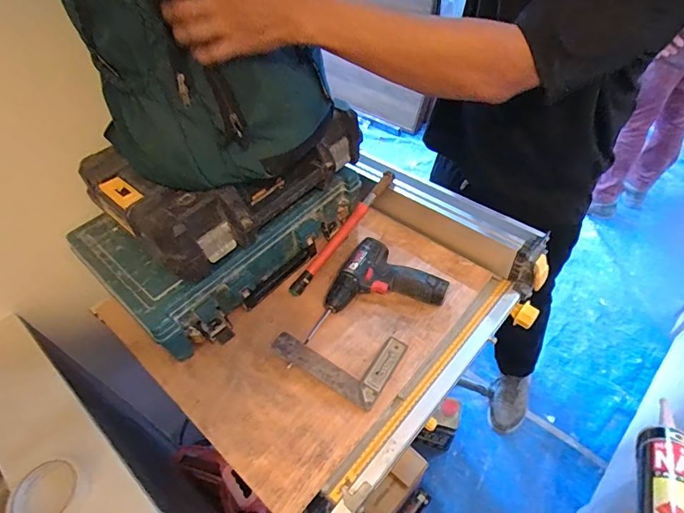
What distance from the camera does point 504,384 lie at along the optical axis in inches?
55.17

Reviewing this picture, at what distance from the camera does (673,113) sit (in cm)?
169.8

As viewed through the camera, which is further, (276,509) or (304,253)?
(304,253)

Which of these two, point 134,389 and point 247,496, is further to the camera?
point 134,389

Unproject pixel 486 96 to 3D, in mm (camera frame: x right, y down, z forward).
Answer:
(185, -206, 528)

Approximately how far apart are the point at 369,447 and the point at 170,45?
1.996ft

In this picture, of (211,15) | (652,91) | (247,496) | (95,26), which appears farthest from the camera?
(652,91)

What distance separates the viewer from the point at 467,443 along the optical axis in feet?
4.40

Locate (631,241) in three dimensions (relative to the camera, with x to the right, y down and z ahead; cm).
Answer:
(131.6, -6.7, 186.9)

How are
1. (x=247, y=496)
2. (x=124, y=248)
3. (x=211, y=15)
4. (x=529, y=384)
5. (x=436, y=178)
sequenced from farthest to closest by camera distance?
(x=529, y=384)
(x=436, y=178)
(x=247, y=496)
(x=124, y=248)
(x=211, y=15)

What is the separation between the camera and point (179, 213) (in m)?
0.59

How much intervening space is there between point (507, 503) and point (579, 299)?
2.815ft

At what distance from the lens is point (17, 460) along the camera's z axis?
23.98 inches

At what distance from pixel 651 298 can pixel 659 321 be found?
0.12 meters

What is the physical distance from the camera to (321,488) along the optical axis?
1.823ft

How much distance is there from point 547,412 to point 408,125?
180.1cm

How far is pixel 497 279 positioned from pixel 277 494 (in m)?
0.51

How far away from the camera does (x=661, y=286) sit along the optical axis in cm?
166.0

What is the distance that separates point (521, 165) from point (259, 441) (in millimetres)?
683

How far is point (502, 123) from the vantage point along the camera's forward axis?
0.77 meters

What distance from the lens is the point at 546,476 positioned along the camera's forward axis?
1.25 metres

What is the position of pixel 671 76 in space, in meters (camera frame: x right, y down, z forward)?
(1.215, -0.665, 1.515)

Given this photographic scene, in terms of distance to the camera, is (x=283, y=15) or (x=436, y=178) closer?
(x=283, y=15)
